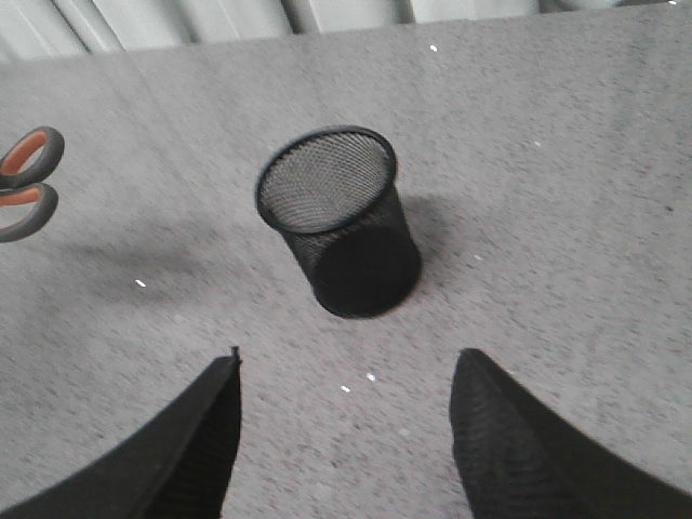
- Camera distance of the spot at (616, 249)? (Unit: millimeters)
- 341 millimeters
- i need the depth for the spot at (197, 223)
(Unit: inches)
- 18.8 inches
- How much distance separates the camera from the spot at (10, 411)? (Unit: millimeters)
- 396 millimeters
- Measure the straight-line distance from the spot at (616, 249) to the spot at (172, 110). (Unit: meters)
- 0.496 meters
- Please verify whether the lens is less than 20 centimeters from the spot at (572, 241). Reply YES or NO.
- NO
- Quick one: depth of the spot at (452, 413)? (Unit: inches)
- 4.5 inches
